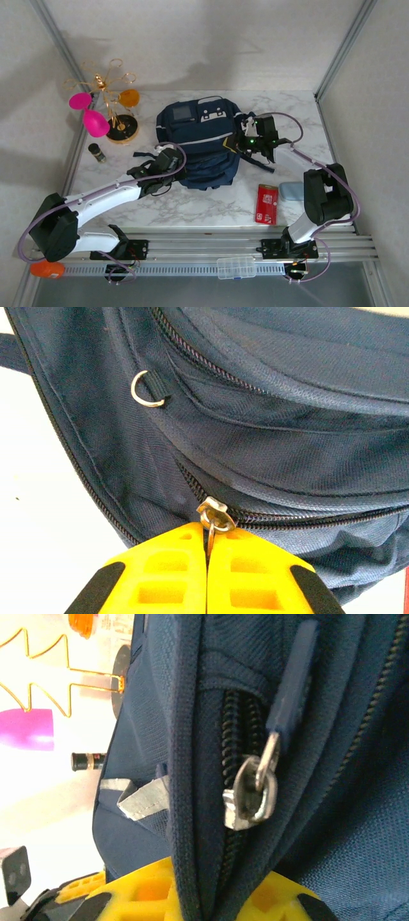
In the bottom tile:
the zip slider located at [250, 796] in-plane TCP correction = right 10 mm; up 43 mm
